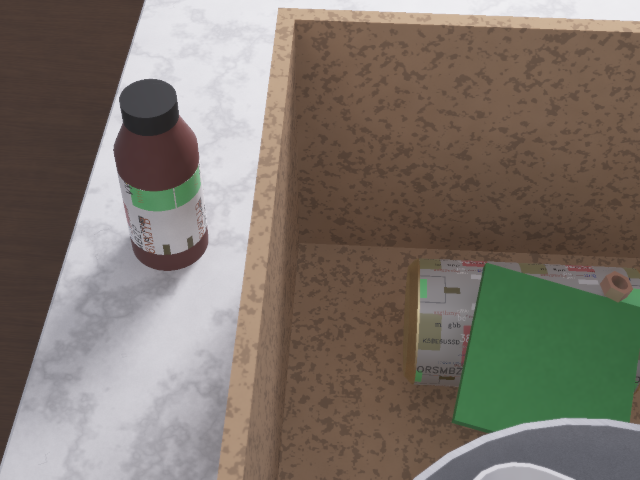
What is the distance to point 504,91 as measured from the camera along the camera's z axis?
56.2 centimetres

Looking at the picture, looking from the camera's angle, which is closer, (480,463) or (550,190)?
(480,463)

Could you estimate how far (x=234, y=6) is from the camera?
2.661 feet

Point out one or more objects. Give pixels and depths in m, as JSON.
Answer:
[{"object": "tile", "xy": [545, 354], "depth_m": 0.528}, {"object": "nut", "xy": [616, 286], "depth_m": 0.551}]

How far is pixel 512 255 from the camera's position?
0.66 m

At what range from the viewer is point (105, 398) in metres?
0.60

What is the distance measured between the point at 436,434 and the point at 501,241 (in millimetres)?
132

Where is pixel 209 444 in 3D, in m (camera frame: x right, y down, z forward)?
(-0.057, 0.106, 0.578)

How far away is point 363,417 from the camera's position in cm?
58.5

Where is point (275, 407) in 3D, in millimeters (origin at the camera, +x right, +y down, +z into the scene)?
(-21, 79, 522)

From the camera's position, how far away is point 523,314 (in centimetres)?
53.4

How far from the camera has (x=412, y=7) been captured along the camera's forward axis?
81.1cm

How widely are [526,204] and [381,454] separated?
0.16 metres

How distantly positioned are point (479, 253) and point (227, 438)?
30.5 centimetres

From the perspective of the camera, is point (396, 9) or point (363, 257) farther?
point (396, 9)

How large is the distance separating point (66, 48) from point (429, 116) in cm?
144.5

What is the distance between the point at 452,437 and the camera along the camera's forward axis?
0.58 meters

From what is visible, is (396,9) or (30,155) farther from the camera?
(30,155)
